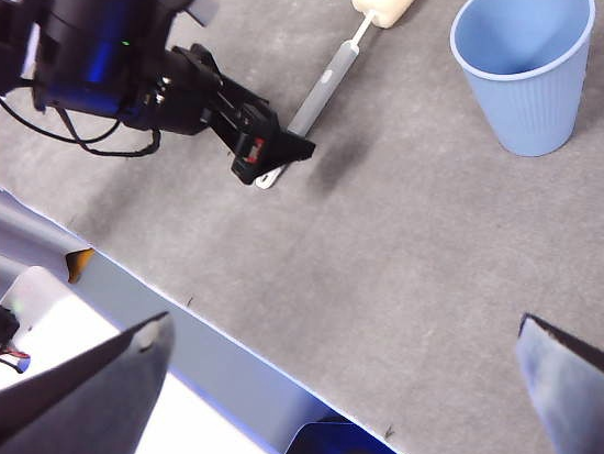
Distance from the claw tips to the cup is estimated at 29.5 centimetres.
